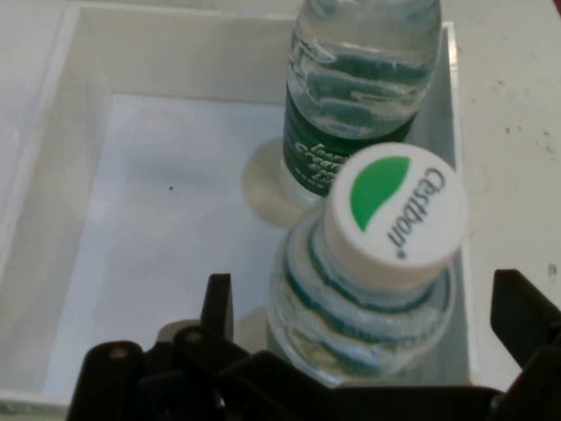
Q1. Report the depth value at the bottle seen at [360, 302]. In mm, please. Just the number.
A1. 155

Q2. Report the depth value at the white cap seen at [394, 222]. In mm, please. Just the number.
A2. 133

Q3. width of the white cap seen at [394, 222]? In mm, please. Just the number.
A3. 31

